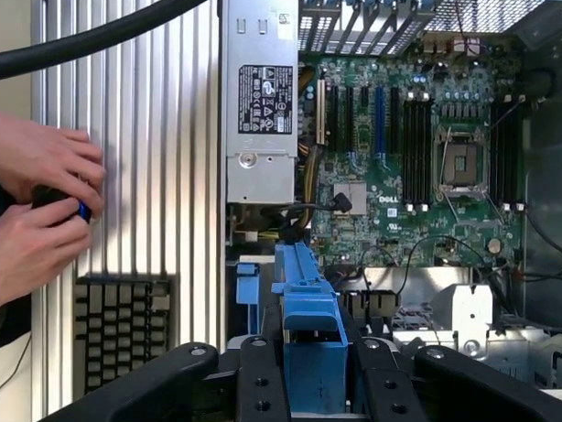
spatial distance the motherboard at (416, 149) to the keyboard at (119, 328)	463 millimetres
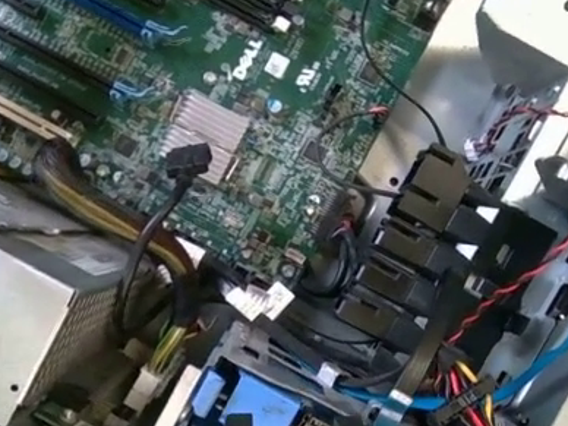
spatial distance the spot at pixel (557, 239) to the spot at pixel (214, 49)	227 millimetres
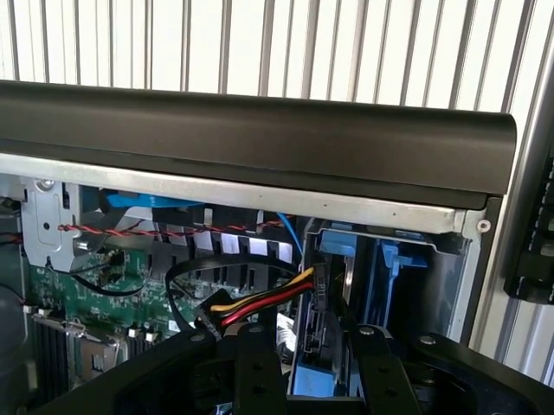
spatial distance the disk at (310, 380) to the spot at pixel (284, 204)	96 millimetres
